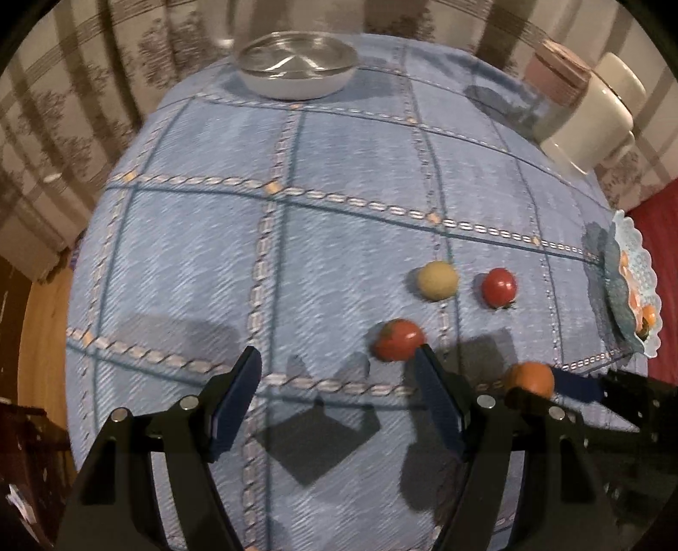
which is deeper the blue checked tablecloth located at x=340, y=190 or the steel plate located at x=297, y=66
The steel plate.
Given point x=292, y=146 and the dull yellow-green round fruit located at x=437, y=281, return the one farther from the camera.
Point x=292, y=146.
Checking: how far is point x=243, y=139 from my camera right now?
19.9 centimeters.
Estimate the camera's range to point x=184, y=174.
17.2 centimeters.
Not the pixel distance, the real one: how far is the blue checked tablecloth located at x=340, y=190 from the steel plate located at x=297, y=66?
18.4 centimeters.
